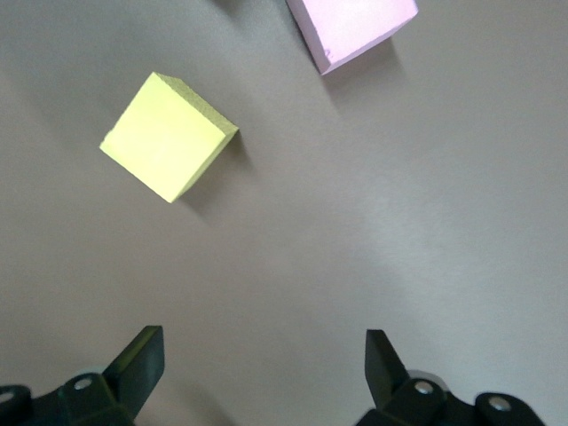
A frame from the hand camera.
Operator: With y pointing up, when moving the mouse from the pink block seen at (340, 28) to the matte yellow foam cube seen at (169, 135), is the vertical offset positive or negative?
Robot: negative
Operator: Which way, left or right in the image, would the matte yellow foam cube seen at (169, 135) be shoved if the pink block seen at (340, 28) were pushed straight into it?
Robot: left
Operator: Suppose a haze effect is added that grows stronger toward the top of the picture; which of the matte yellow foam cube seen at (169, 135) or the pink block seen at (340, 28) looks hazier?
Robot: the pink block
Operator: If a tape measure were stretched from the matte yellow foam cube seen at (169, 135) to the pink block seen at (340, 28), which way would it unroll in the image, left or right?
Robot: right
